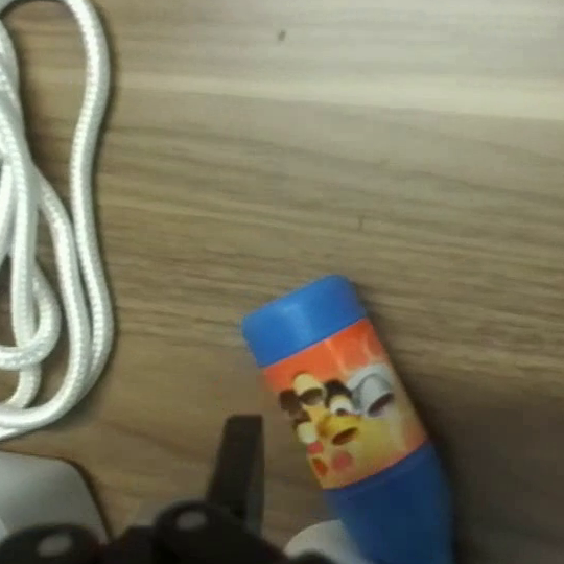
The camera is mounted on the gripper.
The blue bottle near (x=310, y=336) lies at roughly 20.2cm from the camera.
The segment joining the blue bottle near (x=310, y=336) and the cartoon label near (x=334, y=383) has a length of 1.4cm.
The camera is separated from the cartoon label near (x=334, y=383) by 20.3cm.
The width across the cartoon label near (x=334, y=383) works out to 3.2cm.
